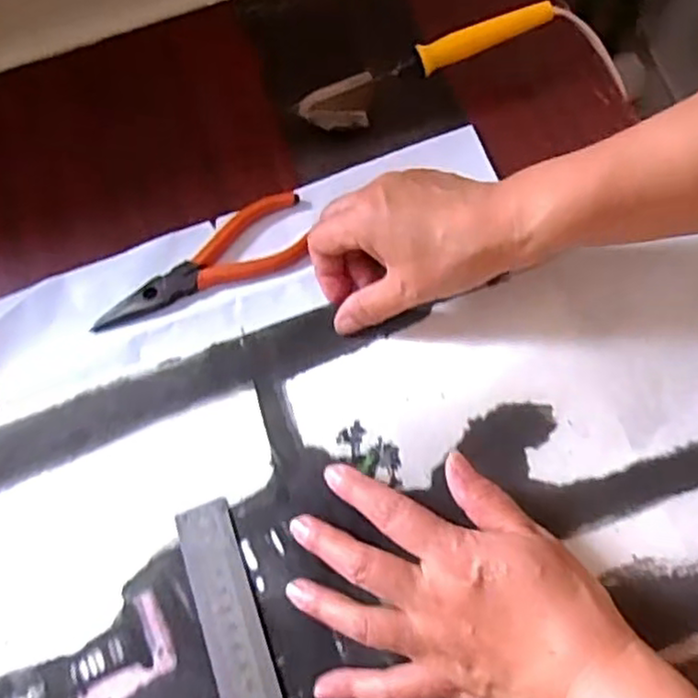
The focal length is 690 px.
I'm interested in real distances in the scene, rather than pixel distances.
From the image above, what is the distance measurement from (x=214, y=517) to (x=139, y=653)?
3.11 inches

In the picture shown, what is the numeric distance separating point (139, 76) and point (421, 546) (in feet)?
1.399

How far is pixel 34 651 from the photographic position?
0.380 metres

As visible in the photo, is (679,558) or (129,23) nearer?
(679,558)

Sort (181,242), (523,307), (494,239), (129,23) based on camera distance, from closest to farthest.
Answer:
(494,239)
(523,307)
(181,242)
(129,23)

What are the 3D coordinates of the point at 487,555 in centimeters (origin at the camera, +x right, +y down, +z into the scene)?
(6.6, 9.8, 32.3)

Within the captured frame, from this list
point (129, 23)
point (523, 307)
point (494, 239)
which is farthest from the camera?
point (129, 23)

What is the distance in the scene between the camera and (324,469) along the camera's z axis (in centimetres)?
38.3

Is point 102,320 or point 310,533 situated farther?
point 102,320

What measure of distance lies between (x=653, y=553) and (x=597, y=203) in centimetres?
18.9

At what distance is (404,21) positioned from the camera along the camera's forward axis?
538 mm

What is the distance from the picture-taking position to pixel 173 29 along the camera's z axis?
1.756 ft

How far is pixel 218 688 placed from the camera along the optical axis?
0.364 metres

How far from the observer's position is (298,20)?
21.06 inches

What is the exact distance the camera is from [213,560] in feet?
1.269

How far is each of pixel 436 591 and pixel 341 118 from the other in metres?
0.312

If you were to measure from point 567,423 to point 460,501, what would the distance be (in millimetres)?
86

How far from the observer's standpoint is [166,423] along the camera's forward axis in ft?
1.357

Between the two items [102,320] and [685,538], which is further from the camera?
[102,320]

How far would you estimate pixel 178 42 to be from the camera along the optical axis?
1.765 ft

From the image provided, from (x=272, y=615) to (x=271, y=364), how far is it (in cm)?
14.4

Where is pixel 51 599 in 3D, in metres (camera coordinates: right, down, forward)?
(-0.164, 0.139, 0.390)

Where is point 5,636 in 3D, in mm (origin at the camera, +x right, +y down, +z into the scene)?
(-187, 157, 385)
